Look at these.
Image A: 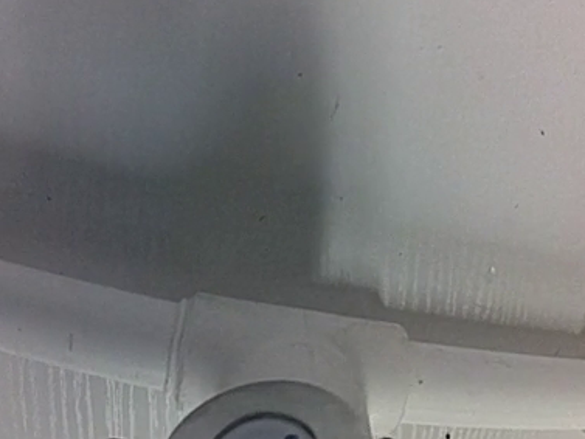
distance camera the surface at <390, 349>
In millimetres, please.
~145mm
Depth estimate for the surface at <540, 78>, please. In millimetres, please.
~164mm
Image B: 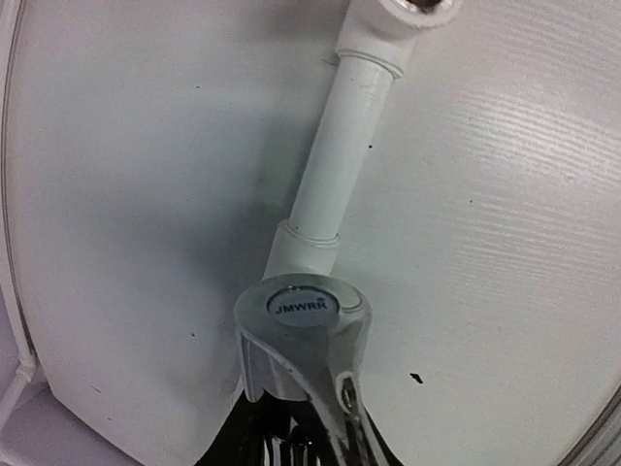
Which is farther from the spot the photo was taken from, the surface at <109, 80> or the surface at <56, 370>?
the surface at <56, 370>
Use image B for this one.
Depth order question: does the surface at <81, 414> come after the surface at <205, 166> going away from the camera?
yes
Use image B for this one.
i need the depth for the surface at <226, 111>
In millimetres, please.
~184mm
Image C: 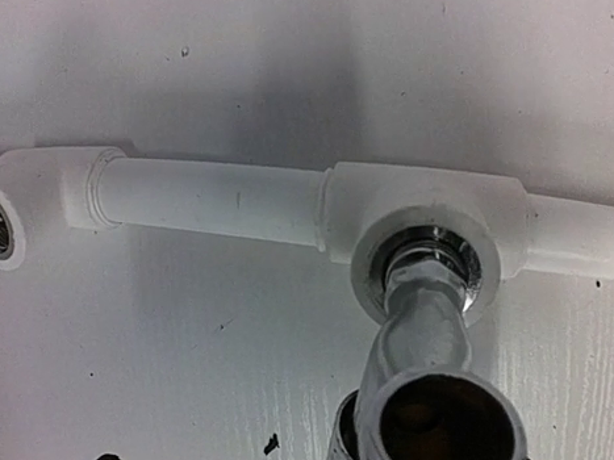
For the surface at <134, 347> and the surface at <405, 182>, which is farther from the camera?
the surface at <134, 347>
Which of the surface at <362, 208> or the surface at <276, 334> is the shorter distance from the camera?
the surface at <362, 208>
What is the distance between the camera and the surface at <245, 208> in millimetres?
~144mm
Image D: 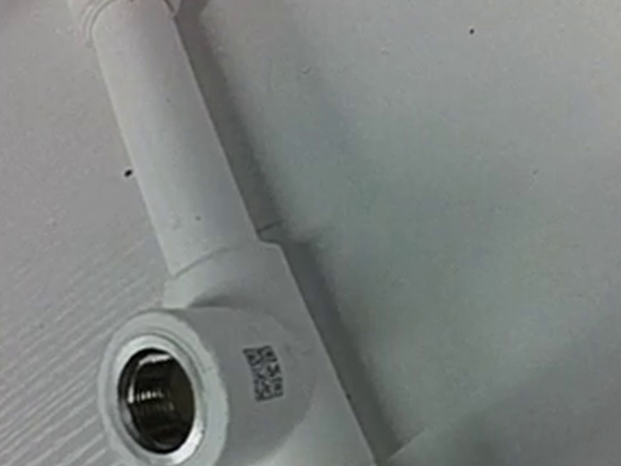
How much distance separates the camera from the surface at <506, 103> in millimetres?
~210mm
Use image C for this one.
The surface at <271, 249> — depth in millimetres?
~170mm
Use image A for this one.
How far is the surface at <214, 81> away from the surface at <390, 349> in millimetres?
~92mm
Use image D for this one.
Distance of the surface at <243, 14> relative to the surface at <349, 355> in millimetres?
~113mm
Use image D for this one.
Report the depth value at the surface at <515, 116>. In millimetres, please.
~208mm
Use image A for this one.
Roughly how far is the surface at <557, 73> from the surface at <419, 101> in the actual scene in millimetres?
~56mm
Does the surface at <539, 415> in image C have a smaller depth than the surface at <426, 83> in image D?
yes
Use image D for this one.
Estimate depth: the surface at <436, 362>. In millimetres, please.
~195mm
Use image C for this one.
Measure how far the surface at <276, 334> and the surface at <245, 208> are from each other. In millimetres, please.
~54mm
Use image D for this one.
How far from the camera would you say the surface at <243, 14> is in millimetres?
~234mm
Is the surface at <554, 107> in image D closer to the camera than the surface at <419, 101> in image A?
no
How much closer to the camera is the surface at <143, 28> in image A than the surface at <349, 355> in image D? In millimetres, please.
55mm
